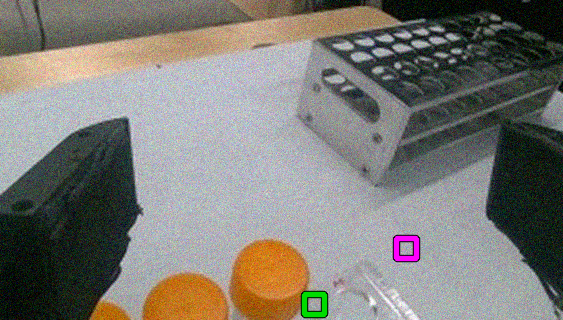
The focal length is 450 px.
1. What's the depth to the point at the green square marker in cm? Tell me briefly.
Somewhere near 17.6 centimeters.
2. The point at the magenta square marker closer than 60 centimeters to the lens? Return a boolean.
true
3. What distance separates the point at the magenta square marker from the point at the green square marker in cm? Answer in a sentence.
That's roughly 14.3 centimeters.
